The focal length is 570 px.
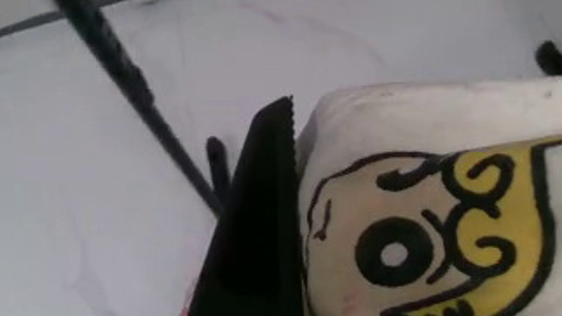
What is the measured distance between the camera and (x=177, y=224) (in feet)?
3.770

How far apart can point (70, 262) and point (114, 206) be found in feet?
0.460

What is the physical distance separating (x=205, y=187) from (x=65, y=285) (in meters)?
0.419

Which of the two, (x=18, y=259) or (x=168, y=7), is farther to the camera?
(x=168, y=7)

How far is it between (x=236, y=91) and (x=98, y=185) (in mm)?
364

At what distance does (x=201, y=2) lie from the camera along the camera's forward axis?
1.400 meters

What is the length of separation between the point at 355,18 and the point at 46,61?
30.29 inches

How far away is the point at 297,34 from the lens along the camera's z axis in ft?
4.303

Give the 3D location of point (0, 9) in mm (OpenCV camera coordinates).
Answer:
(-715, -378, 1403)

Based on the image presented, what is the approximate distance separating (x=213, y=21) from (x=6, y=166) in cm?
59.0

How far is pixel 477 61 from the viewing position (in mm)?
1204

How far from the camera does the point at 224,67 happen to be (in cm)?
130.2

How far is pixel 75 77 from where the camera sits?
4.461ft

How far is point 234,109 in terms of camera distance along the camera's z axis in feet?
4.099

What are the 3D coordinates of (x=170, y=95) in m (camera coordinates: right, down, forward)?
(-0.256, -0.144, 1.294)

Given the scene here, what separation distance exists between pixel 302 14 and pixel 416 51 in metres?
0.280

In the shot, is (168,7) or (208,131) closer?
(208,131)

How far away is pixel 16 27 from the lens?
4.751 ft

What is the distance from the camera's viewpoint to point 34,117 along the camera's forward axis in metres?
1.327

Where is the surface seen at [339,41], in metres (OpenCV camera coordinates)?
(0.130, -0.264, 1.283)
